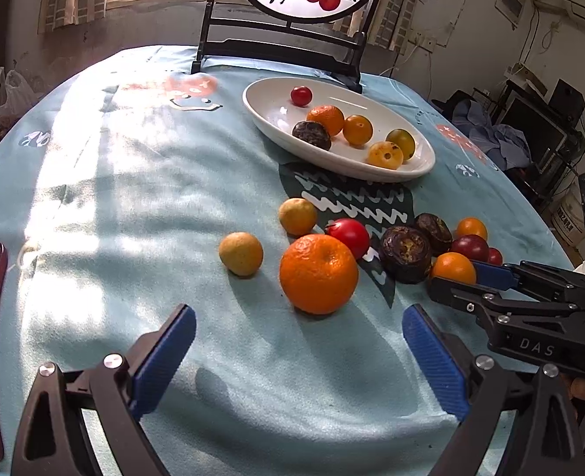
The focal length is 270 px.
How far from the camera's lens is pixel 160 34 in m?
0.775

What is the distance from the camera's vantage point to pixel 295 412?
112 millimetres

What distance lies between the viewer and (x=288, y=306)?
15.8 cm

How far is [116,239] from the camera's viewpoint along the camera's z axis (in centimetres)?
15.5

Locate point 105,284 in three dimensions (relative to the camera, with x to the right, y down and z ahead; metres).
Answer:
(-0.114, 0.029, 0.133)

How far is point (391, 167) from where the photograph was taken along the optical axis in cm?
26.3

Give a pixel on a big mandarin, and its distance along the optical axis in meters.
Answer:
(319, 273), 0.136 meters

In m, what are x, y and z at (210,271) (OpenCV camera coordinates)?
(-0.051, 0.021, 0.161)

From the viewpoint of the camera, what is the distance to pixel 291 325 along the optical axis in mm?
149

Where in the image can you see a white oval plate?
(263, 116)

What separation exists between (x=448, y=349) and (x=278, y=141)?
8.79 inches

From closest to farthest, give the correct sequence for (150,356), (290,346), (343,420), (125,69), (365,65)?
1. (150,356)
2. (343,420)
3. (290,346)
4. (125,69)
5. (365,65)

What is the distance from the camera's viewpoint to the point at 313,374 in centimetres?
13.2

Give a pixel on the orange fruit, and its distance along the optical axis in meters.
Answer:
(453, 267), 0.172 meters

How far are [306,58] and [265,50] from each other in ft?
0.305

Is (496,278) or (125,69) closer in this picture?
(496,278)

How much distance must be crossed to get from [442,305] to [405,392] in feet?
0.265

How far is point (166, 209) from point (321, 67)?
51.5 cm

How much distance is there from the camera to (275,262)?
17.7 centimetres

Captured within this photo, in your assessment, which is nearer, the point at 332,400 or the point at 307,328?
the point at 332,400
